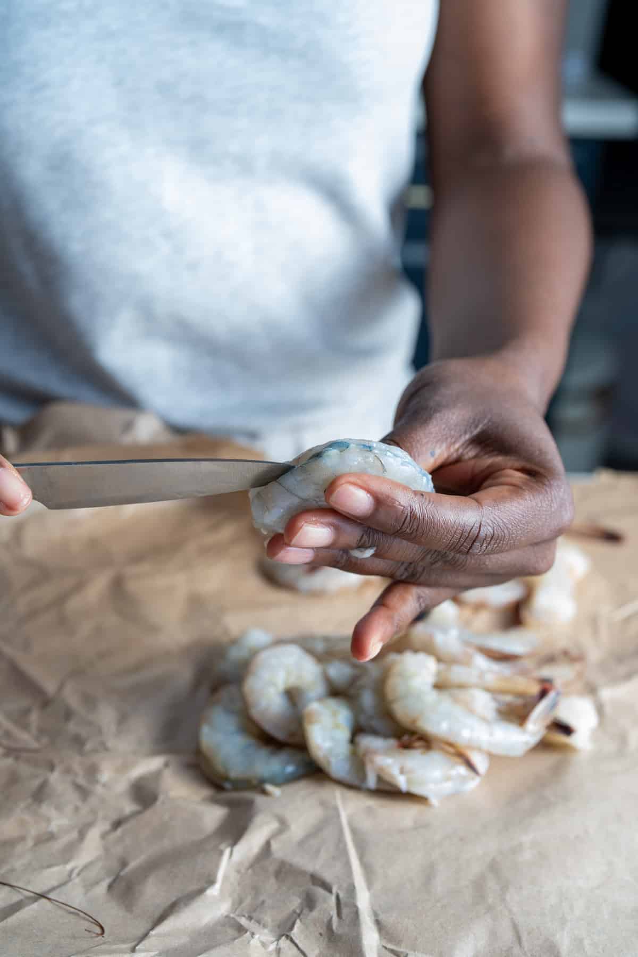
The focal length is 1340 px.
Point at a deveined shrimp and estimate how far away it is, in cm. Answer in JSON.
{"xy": [452, 715], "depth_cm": 65.5}
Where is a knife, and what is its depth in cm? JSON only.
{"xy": [143, 479], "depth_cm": 59.0}
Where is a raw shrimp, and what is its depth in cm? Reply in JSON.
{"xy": [324, 471], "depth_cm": 59.0}
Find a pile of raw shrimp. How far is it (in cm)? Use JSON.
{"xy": [388, 708], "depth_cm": 67.6}
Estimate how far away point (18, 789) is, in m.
0.656
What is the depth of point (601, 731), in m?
0.699
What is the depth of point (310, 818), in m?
0.645
